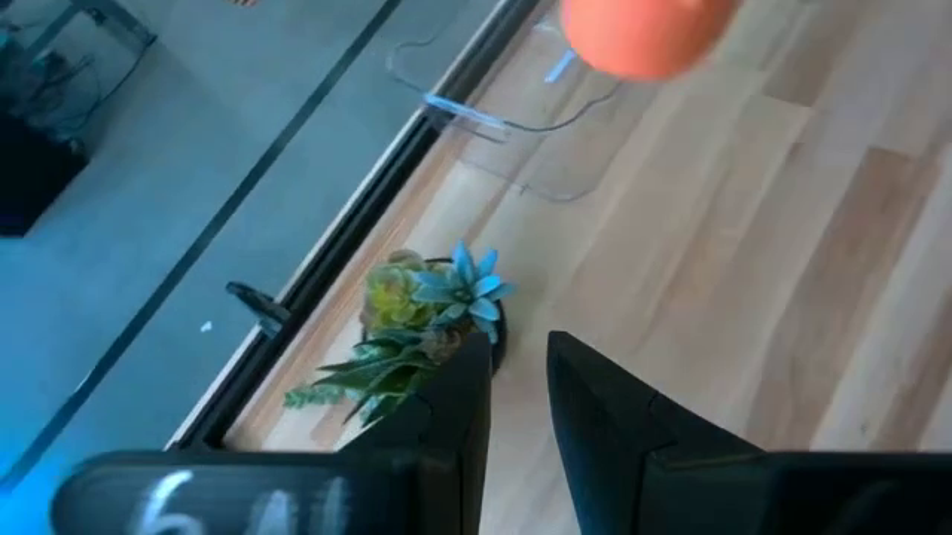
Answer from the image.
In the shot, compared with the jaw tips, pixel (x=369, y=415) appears lower.
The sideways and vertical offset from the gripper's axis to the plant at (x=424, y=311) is 0.045 metres left and 0.072 metres down.
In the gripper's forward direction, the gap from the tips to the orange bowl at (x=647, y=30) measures 0.133 metres.
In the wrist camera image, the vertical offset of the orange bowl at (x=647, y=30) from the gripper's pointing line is 0.083 metres up.
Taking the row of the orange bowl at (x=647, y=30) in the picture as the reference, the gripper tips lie below it.
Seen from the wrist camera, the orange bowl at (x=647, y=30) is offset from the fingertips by 0.062 metres right.
